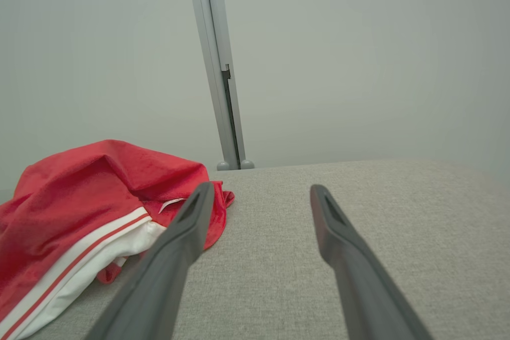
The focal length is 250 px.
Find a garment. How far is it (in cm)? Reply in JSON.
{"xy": [82, 219], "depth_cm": 19.4}
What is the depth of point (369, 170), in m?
0.37
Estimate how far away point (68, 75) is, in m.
0.60
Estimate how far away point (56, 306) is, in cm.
19.1
